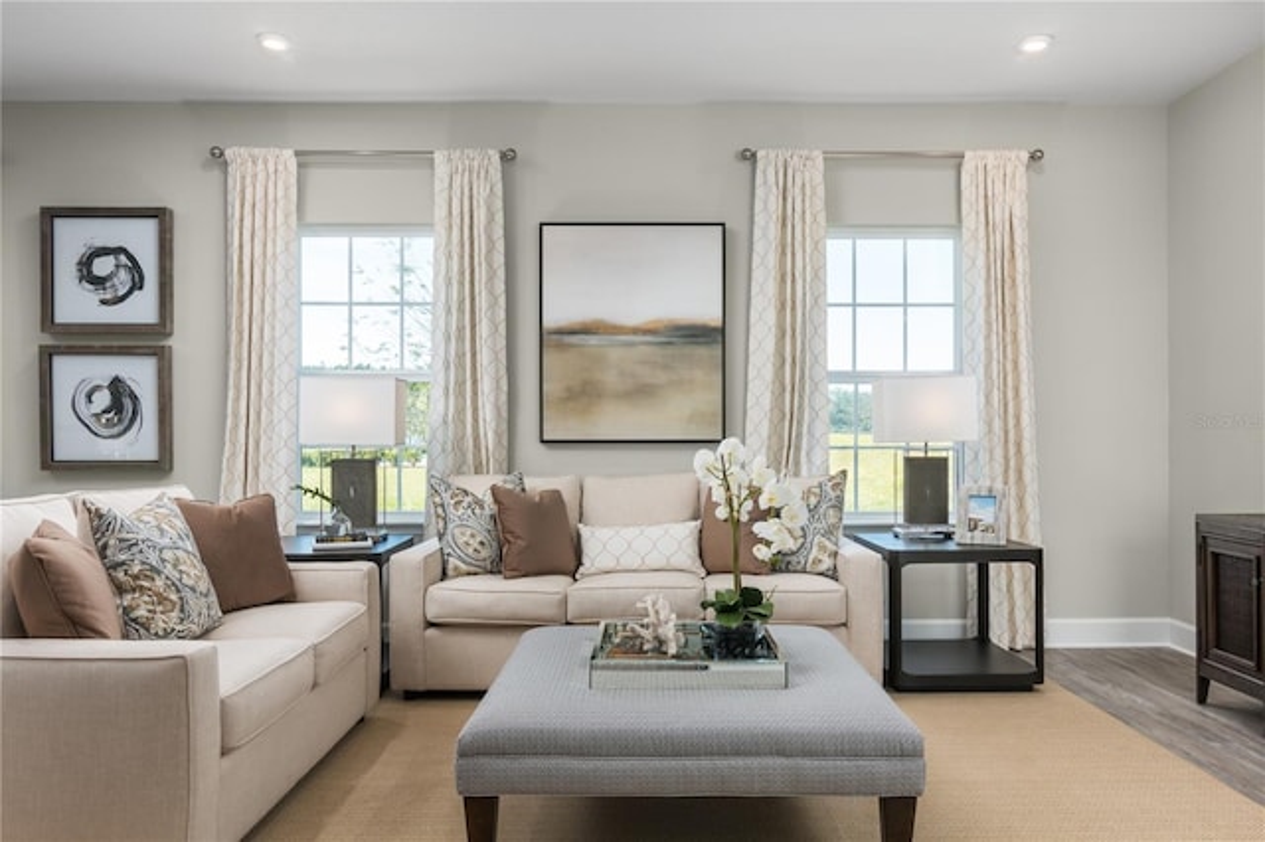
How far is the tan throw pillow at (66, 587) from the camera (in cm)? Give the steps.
Endpoints: (51, 521), (51, 638)
Physical size: about 29.2 cm
Size in the image = 638 - 521 = 117 px
Focal length: about 910 px
Distance from the camera = focal length * physical size / size in the image = 910 * 29.2 / 117 = 227.1 cm
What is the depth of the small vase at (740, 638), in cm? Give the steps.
Endpoints: (704, 640), (769, 639)
Physical size: about 18.4 cm
Size in the image = sqrt((769 - 704)^2 + (640 - 639)^2) = 65 px
Distance from the camera = focal length * physical size / size in the image = 910 * 18.4 / 65 = 257.6 cm
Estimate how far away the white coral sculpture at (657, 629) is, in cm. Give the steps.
Endpoints: (657, 594), (658, 651)
Physical size: about 16.3 cm
Size in the image = sqrt((658 - 657)^2 + (651 - 594)^2) = 57 px
Distance from the camera = focal length * physical size / size in the image = 910 * 16.3 / 57 = 260.2 cm
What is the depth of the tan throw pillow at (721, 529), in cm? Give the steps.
Endpoints: (709, 491), (709, 574)
Physical size: about 36.8 cm
Size in the image = 574 - 491 = 83 px
Distance from the camera = focal length * physical size / size in the image = 910 * 36.8 / 83 = 403.5 cm
